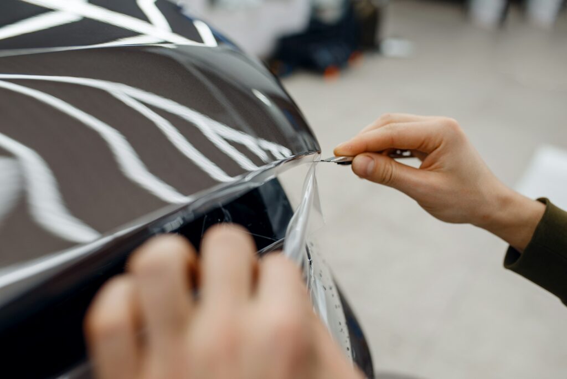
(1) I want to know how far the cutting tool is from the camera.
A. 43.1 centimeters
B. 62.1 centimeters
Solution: A.
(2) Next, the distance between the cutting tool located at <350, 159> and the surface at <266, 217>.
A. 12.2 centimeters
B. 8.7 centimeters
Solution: A.
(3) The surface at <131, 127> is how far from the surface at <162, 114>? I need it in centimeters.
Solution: 1.8 centimeters
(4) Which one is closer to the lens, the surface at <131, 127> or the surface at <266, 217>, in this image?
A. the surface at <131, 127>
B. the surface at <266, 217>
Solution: A.
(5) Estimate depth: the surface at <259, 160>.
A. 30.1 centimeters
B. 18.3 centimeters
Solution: A.
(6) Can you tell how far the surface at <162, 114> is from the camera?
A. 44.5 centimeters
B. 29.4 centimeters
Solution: B.
